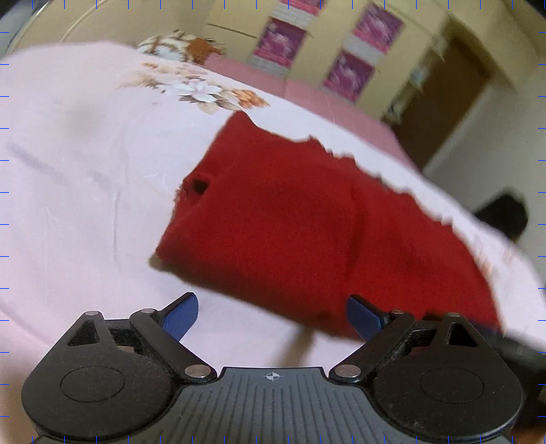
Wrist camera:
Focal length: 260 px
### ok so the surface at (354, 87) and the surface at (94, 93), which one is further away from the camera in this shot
The surface at (354, 87).

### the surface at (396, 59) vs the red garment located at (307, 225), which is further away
The surface at (396, 59).

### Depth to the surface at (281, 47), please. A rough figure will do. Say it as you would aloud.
One hundred ninety-eight centimetres.

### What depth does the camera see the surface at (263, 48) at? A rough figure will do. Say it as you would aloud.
Two hundred centimetres.

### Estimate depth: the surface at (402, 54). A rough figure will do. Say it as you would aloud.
One hundred eighty centimetres.

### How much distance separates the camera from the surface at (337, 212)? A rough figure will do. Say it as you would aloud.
Twenty-one centimetres.

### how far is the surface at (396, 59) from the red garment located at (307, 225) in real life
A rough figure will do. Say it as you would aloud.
Two hundred sixty-eight centimetres.

